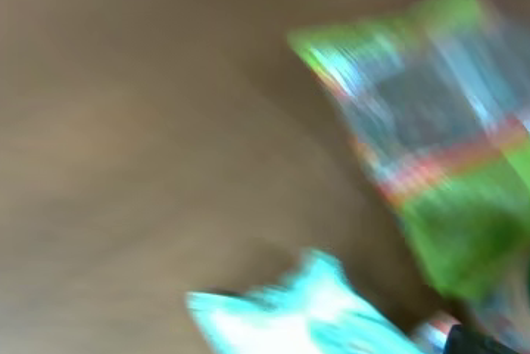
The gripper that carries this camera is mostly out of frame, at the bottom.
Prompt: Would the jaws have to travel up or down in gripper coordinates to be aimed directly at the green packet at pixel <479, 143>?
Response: down

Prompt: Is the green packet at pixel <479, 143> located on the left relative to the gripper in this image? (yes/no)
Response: no

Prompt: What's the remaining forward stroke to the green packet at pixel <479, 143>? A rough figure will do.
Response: approximately 19 centimetres

